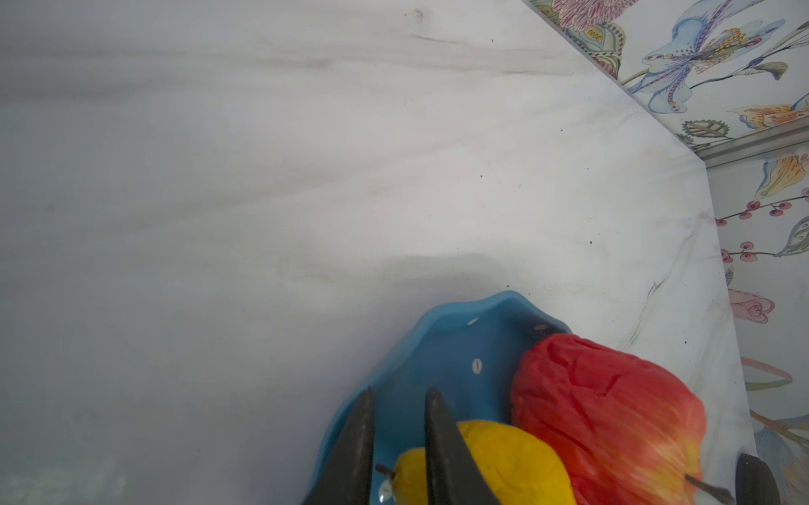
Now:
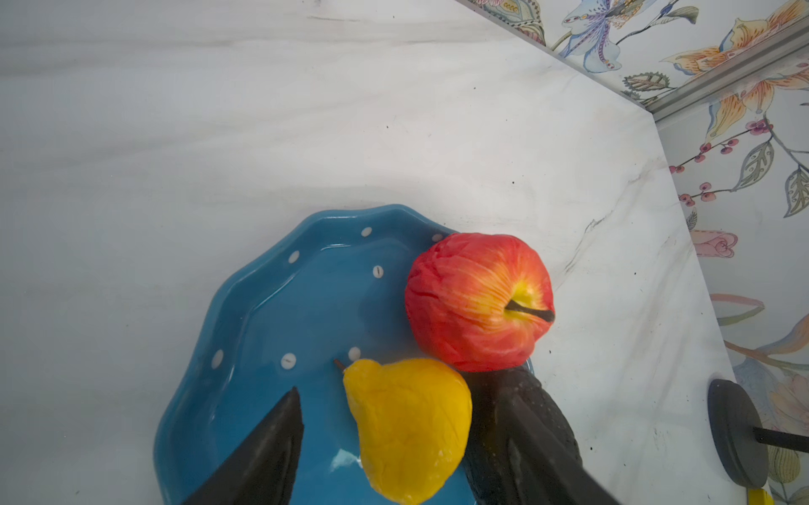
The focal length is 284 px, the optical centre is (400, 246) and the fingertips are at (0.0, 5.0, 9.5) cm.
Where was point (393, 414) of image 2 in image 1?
out of view
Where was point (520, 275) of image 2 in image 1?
[691, 438]
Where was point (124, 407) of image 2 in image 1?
out of view
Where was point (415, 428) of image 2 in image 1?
out of view
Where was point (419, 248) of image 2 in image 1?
[517, 334]
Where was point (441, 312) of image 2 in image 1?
[592, 468]
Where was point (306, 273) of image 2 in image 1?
[409, 374]
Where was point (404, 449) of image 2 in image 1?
out of view
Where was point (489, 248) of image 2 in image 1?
[658, 399]
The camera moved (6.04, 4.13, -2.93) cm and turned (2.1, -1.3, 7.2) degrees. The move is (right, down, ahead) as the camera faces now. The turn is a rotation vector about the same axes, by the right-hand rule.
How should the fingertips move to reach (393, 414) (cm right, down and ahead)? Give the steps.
Same point in image 1: out of view, so can't triangulate
Depth ≈ 10.9 cm
Right of the camera ≈ -0.3 cm
Down from the camera ≈ 6.1 cm
Offset = (right, down, depth) - fingertips = (-0.3, 6.1, 10.9) - (0.0, 5.0, 9.5) = (-0.3, 1.1, 1.4) cm
Between the fingers? maybe
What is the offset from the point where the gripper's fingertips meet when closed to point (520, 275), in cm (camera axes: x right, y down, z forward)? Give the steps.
Same point in image 1: (691, 438)
Lens distortion: small
With the camera's turn undone = (691, 438) rotated by (-2.1, 1.3, -7.2) degrees = (736, 418)
Parallax in x = 736 - 520 = 216 px
Pixels from centre = 736 - 400 = 336 px
Depth = (focal length · move right - pixels from centre · move ahead) / parallax = (284 · 6.04 - 336 · (-2.93)) / 216 = (1715.36 - (-984.48)) / 216 = 2699.84 / 216 = 12.5 cm
Right of the camera = (x - centre x) · depth / focal length = (520 - 400) · 12.5 / 284 = 5.3 cm
Down from the camera = (y - centre y) · depth / focal length = (275 - 246) · 12.5 / 284 = 1.3 cm
Offset = (right, down, depth) - fingertips = (5.3, 1.3, 12.5) - (0.0, 5.0, 9.5) = (5.3, -3.7, 3.0) cm
Between the fingers? no
